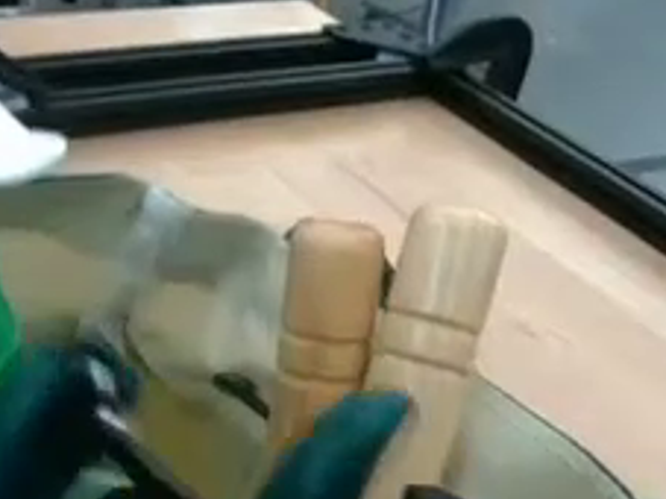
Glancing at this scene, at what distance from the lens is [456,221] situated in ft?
0.532

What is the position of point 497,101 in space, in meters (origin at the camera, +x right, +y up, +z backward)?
(0.101, 0.092, -0.643)

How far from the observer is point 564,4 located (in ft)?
13.158

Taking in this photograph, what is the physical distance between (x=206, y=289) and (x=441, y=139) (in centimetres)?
43.0

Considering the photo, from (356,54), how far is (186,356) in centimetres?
49.4

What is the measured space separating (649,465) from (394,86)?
0.335 meters

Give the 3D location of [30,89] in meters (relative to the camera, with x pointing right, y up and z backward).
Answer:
(-0.166, 0.088, -0.514)

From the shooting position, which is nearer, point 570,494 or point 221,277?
point 570,494

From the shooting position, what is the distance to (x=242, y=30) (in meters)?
0.698

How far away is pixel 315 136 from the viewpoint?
584 mm

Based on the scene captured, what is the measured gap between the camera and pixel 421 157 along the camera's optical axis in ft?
1.926

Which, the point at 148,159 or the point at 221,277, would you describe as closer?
the point at 221,277

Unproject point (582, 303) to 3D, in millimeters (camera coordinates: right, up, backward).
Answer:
(118, -28, -482)

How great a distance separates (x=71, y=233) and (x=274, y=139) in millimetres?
375

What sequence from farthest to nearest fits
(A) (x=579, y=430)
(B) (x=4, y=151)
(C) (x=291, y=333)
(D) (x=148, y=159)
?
(D) (x=148, y=159), (A) (x=579, y=430), (C) (x=291, y=333), (B) (x=4, y=151)

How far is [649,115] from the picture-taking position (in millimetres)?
3166

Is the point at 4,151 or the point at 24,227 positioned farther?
the point at 24,227

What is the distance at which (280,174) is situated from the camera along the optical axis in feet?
1.758

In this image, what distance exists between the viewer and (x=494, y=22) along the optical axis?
2.205 feet

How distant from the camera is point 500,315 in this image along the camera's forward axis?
45.7 centimetres

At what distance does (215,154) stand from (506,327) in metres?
0.193

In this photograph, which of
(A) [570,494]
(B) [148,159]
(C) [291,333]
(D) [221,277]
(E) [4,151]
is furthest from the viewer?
(B) [148,159]
